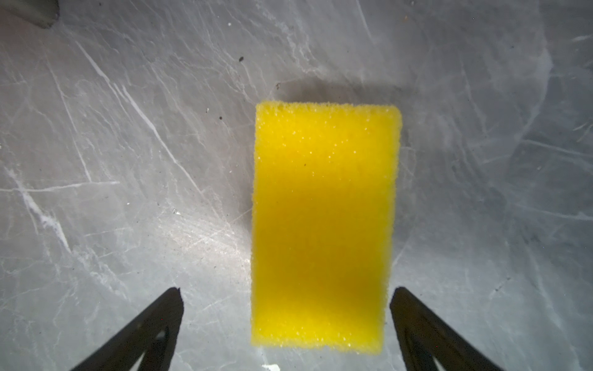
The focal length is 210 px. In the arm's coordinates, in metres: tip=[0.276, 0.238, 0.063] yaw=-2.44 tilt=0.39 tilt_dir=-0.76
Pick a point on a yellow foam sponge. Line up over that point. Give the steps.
Yellow foam sponge: at (326, 148)
Spot straight below the gripper: (293, 281)
Gap right in the picture ≈ 0.016 m
Gap up in the picture ≈ 0.066 m
Picture right, in the arm's axes = (cos(yaw), sin(yaw)) = (cos(-2.44), sin(-2.44)) = (-0.764, -0.645)
Picture up, in the arm's axes = (-sin(yaw), cos(yaw)) = (0.645, -0.764)
Move = gap right · picture right + gap up · picture up = 0.016 · (-0.764, -0.645) + 0.066 · (0.645, -0.764) = (0.030, -0.061) m
New position = tip + move = (0.276, 0.238) + (0.030, -0.061) = (0.306, 0.177) m
Length of the move = √(0.030² + (-0.061)²) = 0.068 m
Lined up already (within 0.02 m)? 0.068 ≥ 0.02, so no
